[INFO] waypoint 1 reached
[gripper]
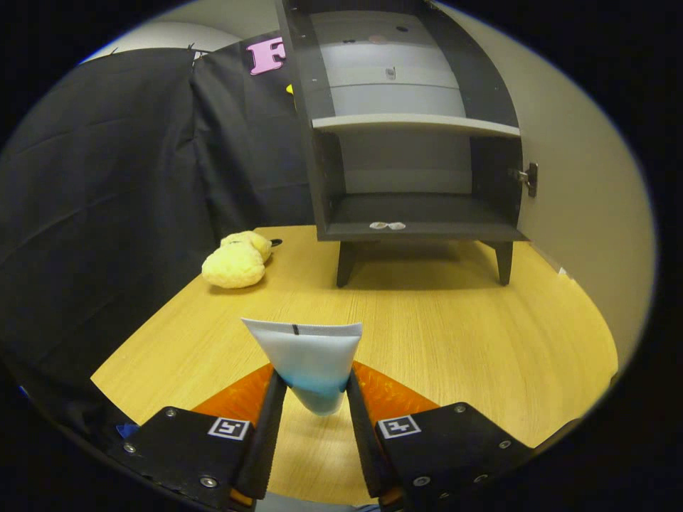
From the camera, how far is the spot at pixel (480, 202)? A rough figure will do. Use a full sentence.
The spot at pixel (480, 202) appears at a camera distance of 482 mm.

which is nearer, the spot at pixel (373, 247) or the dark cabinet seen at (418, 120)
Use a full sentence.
Of the spot at pixel (373, 247) and the dark cabinet seen at (418, 120), the lower depth value goes to the dark cabinet seen at (418, 120).

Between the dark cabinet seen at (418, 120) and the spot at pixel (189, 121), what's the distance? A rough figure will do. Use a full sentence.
From the dark cabinet seen at (418, 120) to the spot at pixel (189, 121) it is 998 mm.

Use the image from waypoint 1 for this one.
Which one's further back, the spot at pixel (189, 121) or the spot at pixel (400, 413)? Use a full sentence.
Out of the spot at pixel (189, 121) and the spot at pixel (400, 413), the one further from the camera is the spot at pixel (189, 121).

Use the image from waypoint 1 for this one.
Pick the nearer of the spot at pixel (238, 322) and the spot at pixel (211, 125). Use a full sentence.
Between the spot at pixel (238, 322) and the spot at pixel (211, 125), the one that comes first in depth is the spot at pixel (238, 322).

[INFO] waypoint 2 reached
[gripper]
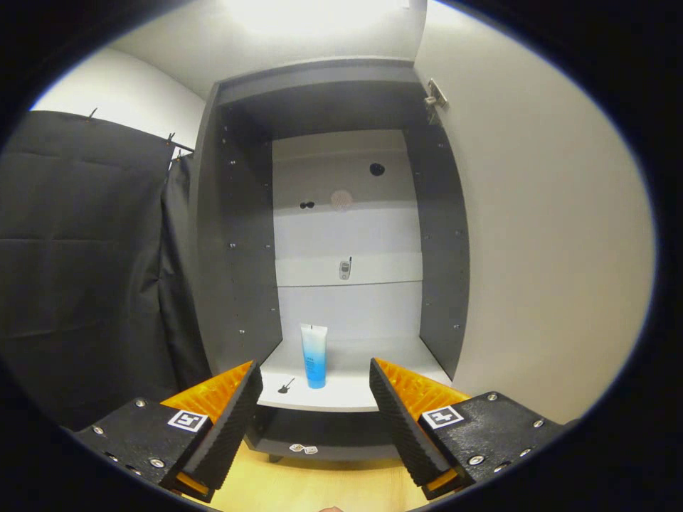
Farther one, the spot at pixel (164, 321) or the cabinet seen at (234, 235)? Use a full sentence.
Of the spot at pixel (164, 321) and the cabinet seen at (234, 235), the one sitting further away is the spot at pixel (164, 321).

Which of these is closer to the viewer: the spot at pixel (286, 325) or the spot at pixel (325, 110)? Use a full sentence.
Weighing the spot at pixel (286, 325) against the spot at pixel (325, 110) for camera distance, the nearer is the spot at pixel (325, 110).

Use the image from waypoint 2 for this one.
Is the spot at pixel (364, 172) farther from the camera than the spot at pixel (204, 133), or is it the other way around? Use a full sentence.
Between the spot at pixel (204, 133) and the spot at pixel (364, 172), the one that lies farther from the camera is the spot at pixel (364, 172).

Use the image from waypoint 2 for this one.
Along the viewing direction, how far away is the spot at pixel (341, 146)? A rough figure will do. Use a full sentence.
The spot at pixel (341, 146) sits 552 mm from the camera.

